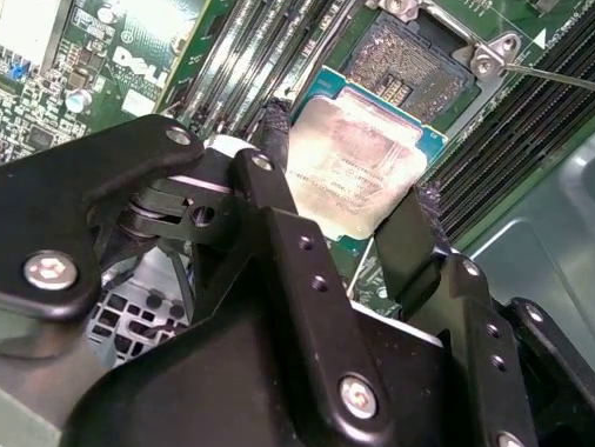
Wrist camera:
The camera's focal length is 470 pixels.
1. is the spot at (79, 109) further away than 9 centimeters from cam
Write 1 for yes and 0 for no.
1
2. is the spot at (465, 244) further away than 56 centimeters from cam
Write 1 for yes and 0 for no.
0
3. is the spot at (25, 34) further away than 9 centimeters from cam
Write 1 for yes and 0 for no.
1
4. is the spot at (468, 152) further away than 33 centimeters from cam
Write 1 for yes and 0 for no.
0
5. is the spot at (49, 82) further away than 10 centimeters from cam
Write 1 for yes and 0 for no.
1
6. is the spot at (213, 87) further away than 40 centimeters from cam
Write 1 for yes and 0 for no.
0
